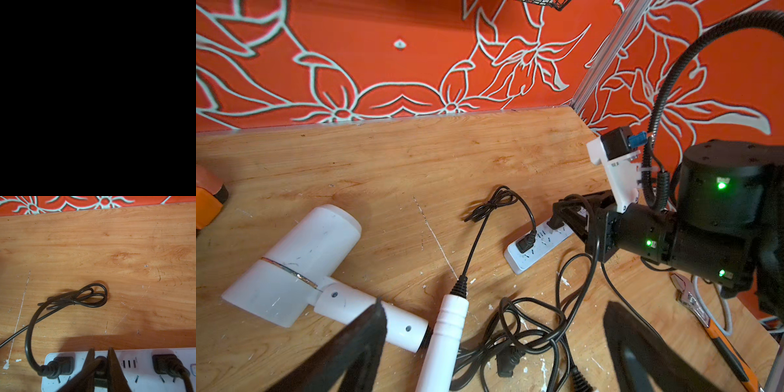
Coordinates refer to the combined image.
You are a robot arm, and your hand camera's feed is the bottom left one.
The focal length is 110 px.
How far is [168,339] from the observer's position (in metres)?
0.16

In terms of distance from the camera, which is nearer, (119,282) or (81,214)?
(119,282)

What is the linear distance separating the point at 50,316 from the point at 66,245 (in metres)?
0.16

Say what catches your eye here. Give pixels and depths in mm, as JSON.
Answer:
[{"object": "black plug", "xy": [99, 374], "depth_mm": 83}]

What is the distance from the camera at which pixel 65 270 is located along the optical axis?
0.24m

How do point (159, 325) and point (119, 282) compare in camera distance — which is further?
point (119, 282)

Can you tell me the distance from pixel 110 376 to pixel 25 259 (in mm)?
307

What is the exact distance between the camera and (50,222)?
1.036ft

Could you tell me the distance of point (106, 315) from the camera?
7.57 inches

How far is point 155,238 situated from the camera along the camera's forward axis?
23.6cm

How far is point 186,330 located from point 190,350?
0.04 metres

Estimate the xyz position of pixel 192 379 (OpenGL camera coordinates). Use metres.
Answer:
(0.106, -0.090, -0.122)

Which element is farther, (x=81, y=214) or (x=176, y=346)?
(x=81, y=214)

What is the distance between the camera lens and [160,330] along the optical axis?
0.17 metres

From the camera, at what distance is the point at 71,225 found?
0.30m

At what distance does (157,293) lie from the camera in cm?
19.2

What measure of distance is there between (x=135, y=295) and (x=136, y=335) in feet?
0.21

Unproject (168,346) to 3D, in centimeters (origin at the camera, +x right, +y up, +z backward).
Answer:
(10.5, -7.2, -16.1)
